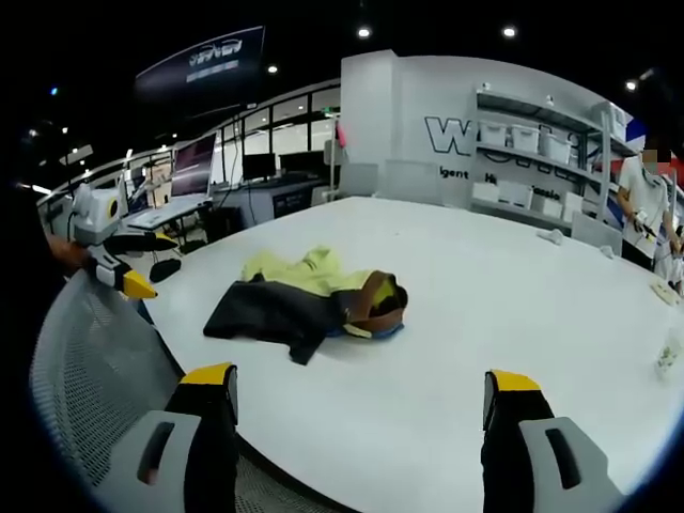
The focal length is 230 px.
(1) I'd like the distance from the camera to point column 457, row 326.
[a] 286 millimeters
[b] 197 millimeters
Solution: a
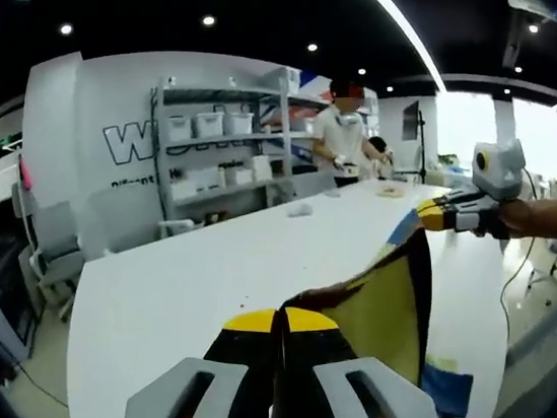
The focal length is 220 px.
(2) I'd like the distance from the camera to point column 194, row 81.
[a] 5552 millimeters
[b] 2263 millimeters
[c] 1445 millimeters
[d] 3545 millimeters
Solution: b
